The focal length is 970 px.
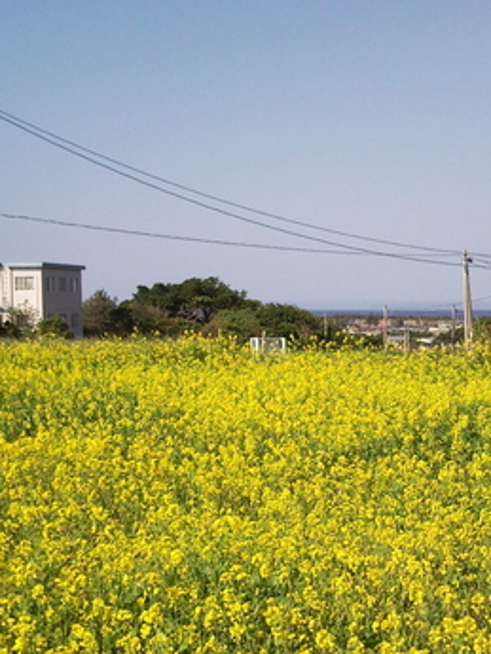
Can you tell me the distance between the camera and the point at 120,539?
23.1ft

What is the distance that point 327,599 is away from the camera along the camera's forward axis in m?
5.92

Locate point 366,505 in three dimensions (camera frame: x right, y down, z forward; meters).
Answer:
(1.05, 1.55, 8.32)

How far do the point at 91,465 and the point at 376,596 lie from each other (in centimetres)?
446

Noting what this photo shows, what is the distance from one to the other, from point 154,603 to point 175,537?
5.19 ft

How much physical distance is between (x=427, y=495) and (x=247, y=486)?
1672 millimetres

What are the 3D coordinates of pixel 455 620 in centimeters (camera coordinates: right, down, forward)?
(119, 166, 536)

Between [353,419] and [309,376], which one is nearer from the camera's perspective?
[353,419]

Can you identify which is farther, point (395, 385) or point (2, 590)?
point (395, 385)

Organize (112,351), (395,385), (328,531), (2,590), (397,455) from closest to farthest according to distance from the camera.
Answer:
(2,590)
(328,531)
(397,455)
(395,385)
(112,351)

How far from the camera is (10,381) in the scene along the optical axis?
1560 centimetres

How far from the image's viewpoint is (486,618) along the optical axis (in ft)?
18.3

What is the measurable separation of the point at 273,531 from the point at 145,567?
1063 mm

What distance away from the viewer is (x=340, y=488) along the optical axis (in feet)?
29.8

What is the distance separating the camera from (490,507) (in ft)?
26.6

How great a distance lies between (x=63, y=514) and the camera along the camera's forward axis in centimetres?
795

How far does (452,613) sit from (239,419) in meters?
6.60

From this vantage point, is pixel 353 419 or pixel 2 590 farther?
pixel 353 419

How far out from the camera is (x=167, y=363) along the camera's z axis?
20.0m

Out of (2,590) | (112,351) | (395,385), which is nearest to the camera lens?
(2,590)

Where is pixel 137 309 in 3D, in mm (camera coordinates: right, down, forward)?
(-6556, -984, 59328)

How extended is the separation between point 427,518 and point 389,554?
1.31 meters

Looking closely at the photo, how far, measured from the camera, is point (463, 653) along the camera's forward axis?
4.84m
